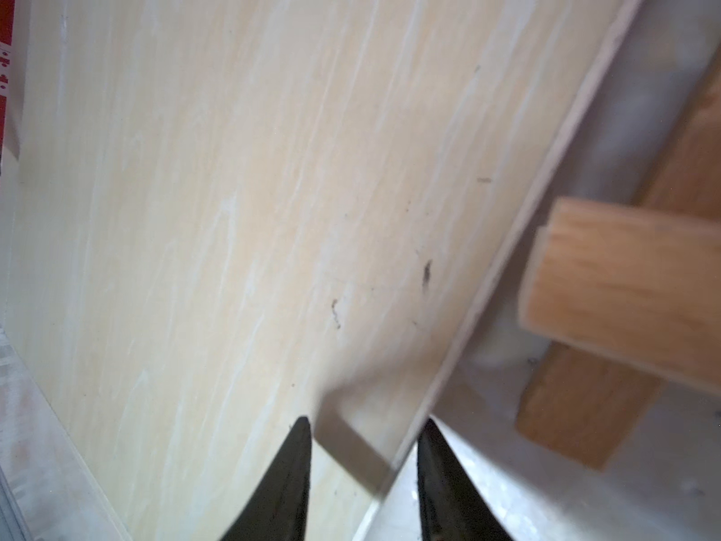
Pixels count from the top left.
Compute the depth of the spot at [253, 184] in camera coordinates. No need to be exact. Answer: Maybe 11cm.
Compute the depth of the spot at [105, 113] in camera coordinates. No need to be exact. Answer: Maybe 16cm.
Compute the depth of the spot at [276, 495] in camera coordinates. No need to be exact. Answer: Maybe 7cm.
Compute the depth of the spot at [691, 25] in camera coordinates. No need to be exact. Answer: Maybe 7cm.
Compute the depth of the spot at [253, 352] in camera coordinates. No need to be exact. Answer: Maybe 12cm.
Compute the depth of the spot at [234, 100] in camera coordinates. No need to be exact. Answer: Maybe 11cm.
